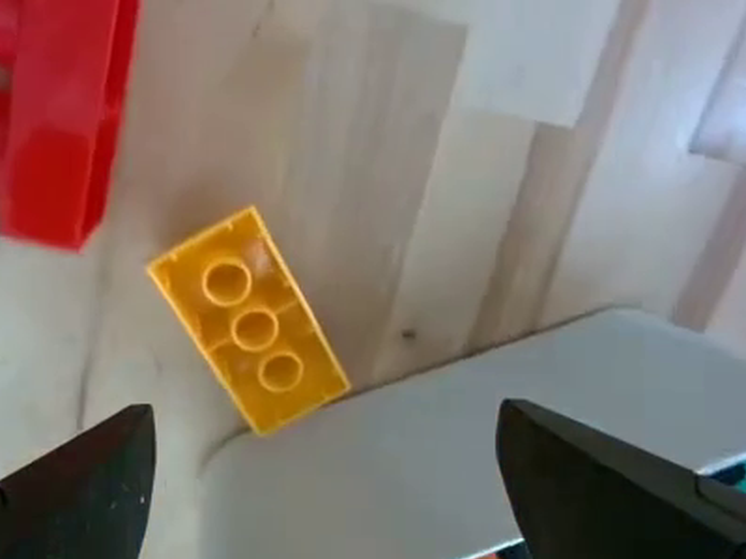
**Question:** To bring the red brick at <34, 113> to the middle of the view, should the image content be dragged right or left?
**Answer:** Right

**Question:** Suppose a half-photo thumbnail must exclude the yellow brick at <247, 320>. Which half, left or right, should it show?
**Answer:** Right

**Question:** In the camera image, which way does the gripper travel when it goes straight from the yellow brick at <247, 320> over to the red brick at <34, 113>: right or left?
**Answer:** Left

